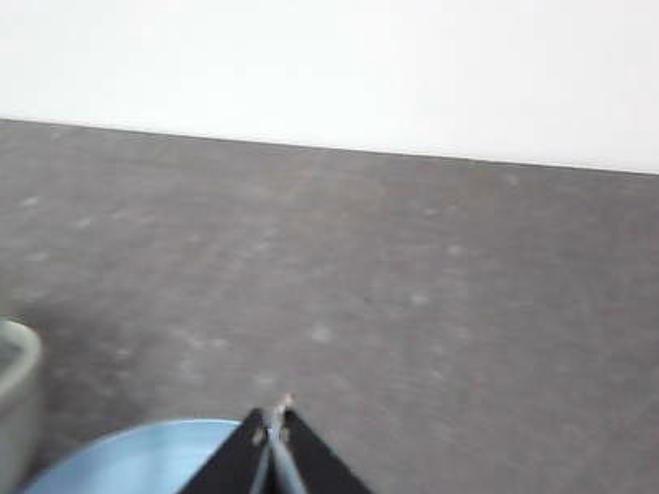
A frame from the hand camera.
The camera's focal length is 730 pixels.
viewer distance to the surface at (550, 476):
42.0 centimeters
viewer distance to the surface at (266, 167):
78.1 centimeters
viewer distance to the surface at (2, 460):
34.5 centimeters
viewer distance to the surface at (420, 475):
42.0 centimeters
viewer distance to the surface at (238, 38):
79.7 centimeters
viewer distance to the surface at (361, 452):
43.4 centimeters
